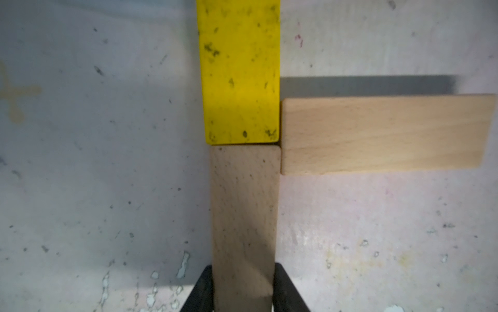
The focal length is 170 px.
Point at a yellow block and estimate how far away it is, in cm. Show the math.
Location: (239, 25)
Endpoints: (201, 72), (279, 72)
Apparent span = 279 − 201 = 78 px
Real span ≈ 3.0 cm
Distance from the camera = focal length × real span / apparent span = 170 × 3.0 / 78 = 6.5 cm
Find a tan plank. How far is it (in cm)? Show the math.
Location: (393, 133)
Endpoints: (387, 97), (389, 170)
Apparent span = √((389 − 387)² + (170 − 97)²) = 73 px
Real span ≈ 2.9 cm
Distance from the camera = focal length × real span / apparent span = 170 × 2.9 / 73 = 6.8 cm
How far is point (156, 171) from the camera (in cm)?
8.2
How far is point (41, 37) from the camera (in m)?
0.069
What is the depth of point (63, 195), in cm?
8.2
